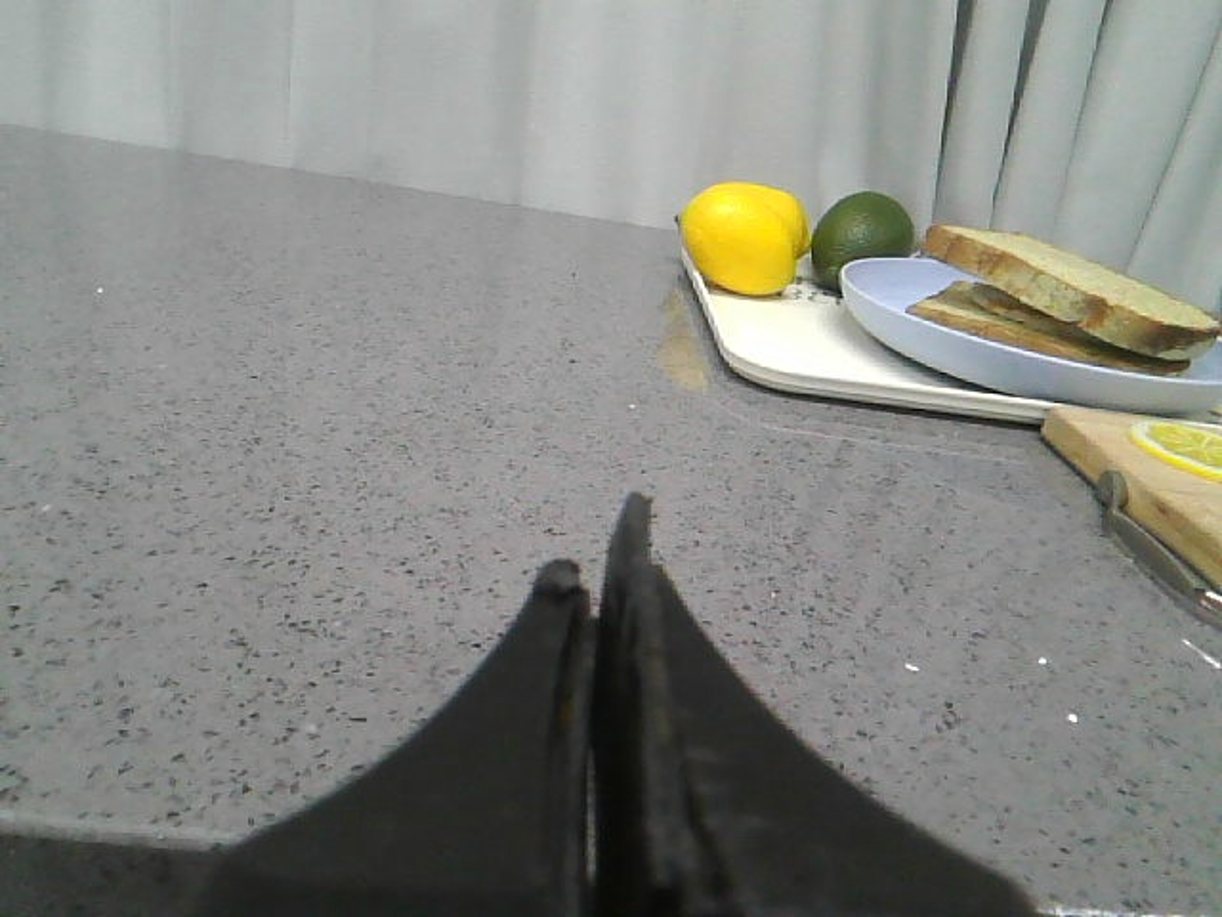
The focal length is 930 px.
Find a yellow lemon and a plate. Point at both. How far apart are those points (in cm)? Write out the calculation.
Yellow lemon: pixel (736, 234), depth ≈ 58.3 cm
Plate: pixel (884, 277), depth ≈ 61.9 cm
Offset across the image ≈ 10.5 cm
Depth offset = 61.9 − 58.3 = 3.6 cm
Total distance = √(offset across the image² + depth offset²) = √(10.5² + 3.6²) = 11.1 cm
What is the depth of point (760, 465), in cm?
37.8
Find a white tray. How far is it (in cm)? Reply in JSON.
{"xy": [795, 342], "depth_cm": 53.0}
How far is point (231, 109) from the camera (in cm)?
73.0
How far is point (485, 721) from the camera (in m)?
0.080
